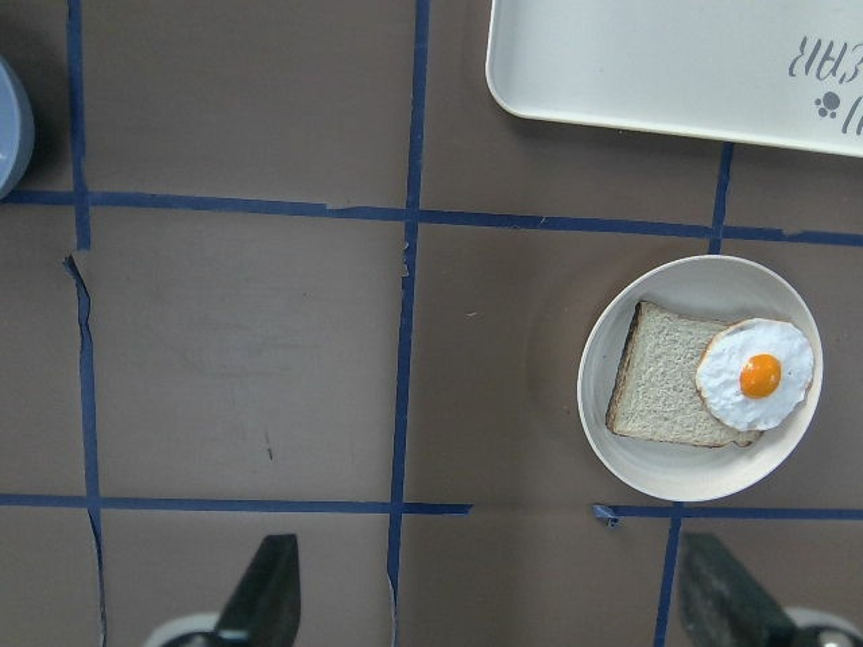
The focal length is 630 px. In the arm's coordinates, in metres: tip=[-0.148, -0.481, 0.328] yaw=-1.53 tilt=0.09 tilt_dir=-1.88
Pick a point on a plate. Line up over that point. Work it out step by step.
Plate: at (730, 289)
Spot straight below the gripper: (419, 339)
Gap right in the image ~ 0.245 m
Gap up in the image ~ 0.033 m
Image right, in the arm's axes = (cos(yaw), sin(yaw)) = (cos(-1.53), sin(-1.53)) = (0.041, -0.999)
Image up, in the arm's axes = (-sin(yaw), cos(yaw)) = (0.999, 0.041)
Move = gap right * image right + gap up * image up = 0.245 * (0.041, -0.999) + 0.033 * (0.999, 0.041) = (0.043, -0.243) m
Goal = tip + move = (-0.148, -0.481) + (0.043, -0.243) = (-0.105, -0.724) m
Distance to move = sqrt(0.043**2 + (-0.243)**2) = 0.247 m
Lined up already (within 0.02 m)? 0.247 >= 0.02, so no
